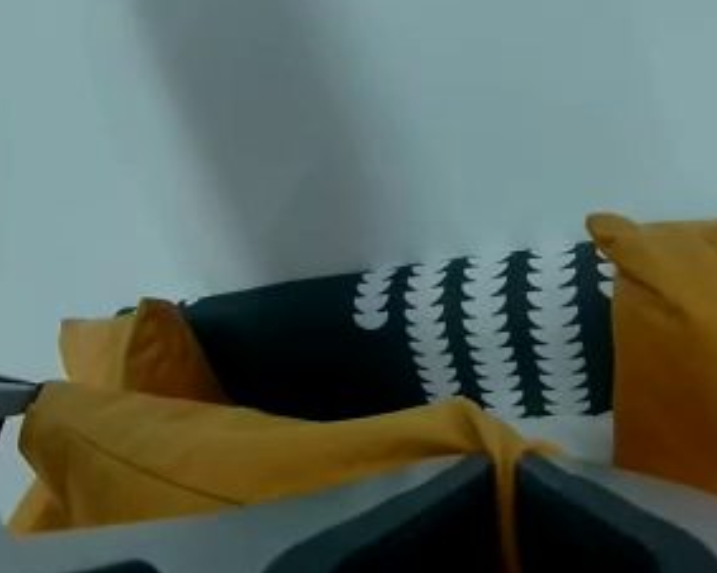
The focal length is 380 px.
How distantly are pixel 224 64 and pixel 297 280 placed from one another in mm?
271

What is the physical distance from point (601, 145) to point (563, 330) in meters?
0.17

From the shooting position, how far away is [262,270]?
55.9 cm

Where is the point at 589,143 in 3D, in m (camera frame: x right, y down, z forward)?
(0.182, -0.120, 0.260)

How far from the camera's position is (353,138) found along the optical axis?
1.200 feet

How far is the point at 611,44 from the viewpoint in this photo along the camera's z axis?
207 millimetres

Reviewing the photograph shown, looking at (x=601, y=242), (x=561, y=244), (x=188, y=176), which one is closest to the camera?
(x=601, y=242)

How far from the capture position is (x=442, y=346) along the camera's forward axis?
384 mm

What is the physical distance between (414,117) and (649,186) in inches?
8.65

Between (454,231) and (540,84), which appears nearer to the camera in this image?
(540,84)

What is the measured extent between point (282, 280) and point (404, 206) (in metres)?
0.23

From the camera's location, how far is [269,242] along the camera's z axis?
0.52 metres

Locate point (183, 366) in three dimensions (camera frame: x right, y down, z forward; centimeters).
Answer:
(-22.6, 10.0, 50.9)

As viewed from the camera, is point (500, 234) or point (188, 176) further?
point (188, 176)

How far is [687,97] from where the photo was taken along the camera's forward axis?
0.643 feet

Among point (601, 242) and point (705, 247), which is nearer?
point (705, 247)

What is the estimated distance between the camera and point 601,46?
0.21 metres

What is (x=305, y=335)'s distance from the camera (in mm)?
495

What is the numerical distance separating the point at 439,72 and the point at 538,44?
3.35 inches

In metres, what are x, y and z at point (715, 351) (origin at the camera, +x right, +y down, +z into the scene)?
(0.166, 0.036, 0.129)

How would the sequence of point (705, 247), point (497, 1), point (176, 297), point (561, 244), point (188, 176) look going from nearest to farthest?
point (705, 247) < point (497, 1) < point (561, 244) < point (188, 176) < point (176, 297)

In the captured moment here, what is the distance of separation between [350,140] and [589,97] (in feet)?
0.74

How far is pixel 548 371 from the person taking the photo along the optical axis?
32.6 centimetres
